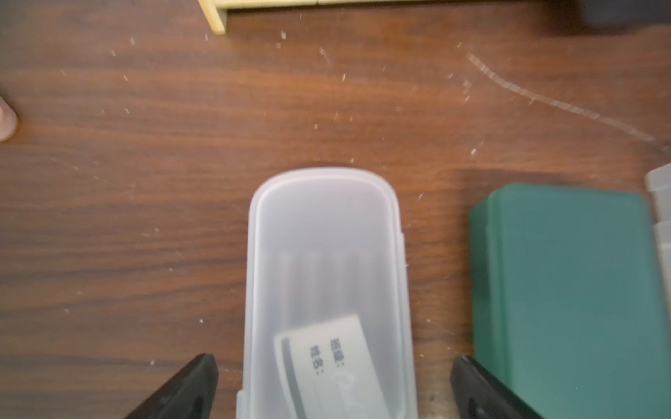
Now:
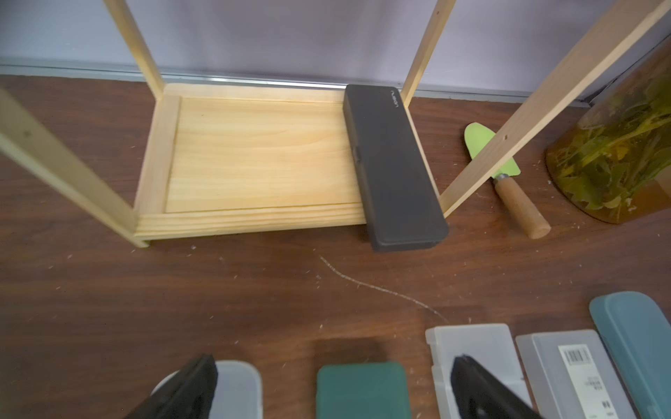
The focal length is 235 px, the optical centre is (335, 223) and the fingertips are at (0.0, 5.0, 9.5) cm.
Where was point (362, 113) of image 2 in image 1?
out of view
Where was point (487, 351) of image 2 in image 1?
out of view
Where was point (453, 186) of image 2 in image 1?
out of view
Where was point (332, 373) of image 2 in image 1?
[519, 195]
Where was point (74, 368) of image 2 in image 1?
[157, 170]
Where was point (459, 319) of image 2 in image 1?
out of view
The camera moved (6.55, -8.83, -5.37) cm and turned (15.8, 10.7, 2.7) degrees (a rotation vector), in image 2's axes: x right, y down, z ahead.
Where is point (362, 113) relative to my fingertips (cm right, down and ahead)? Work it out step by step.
In image 1: out of view, so can't triangulate
Depth by eye ≈ 26.8 cm
Right of the camera ≈ 3.1 cm
Down from the camera ≈ -11.8 cm
Offset = (right, down, depth) - fingertips = (3.1, -11.8, 26.8) - (0.0, 5.0, 9.5) = (3.1, -16.8, 17.3) cm
Between the fingers? no
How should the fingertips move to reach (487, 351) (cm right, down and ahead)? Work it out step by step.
In image 1: out of view, so can't triangulate
Depth by eye ≈ 20.5 cm
Right of the camera ≈ 13.3 cm
Down from the camera ≈ 10.4 cm
Offset = (right, down, depth) - fingertips = (13.3, 10.4, 20.5) - (0.0, 5.0, 9.5) = (13.3, 5.4, 11.0) cm
Between the fingers? no
